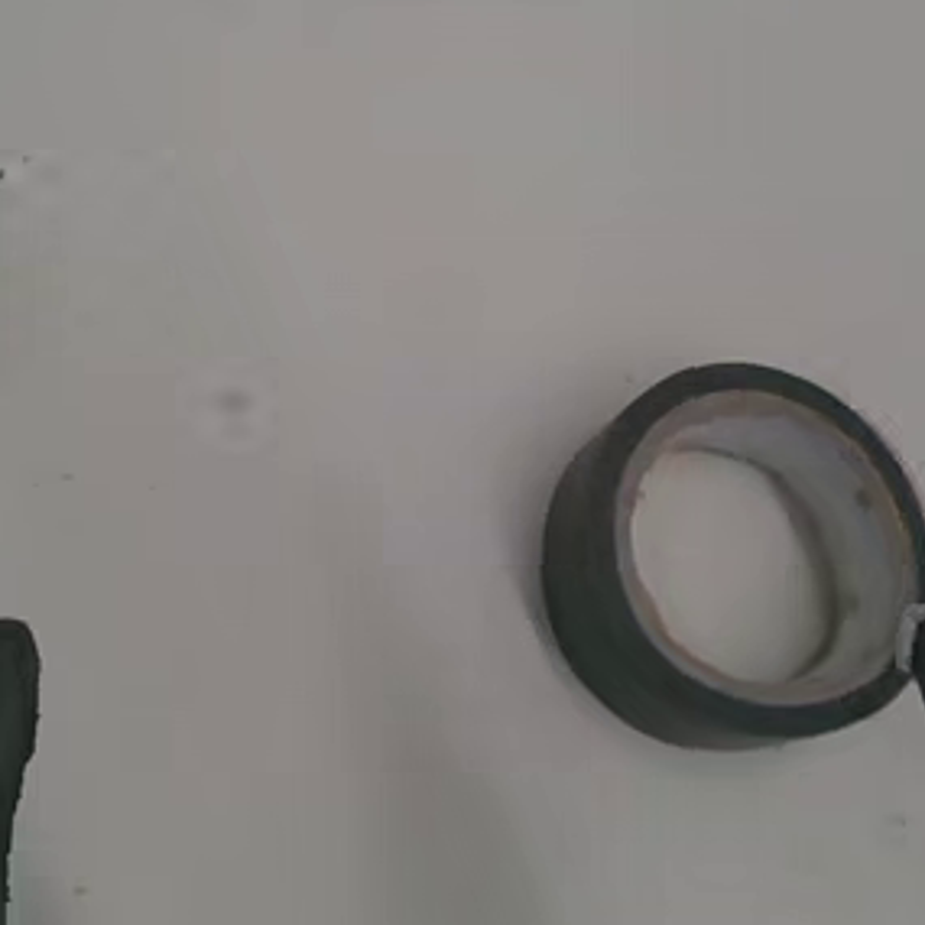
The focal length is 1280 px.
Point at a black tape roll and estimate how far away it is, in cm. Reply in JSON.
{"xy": [767, 417], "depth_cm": 18.0}
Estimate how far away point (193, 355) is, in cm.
17.2
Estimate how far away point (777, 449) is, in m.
0.183
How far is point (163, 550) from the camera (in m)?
0.162
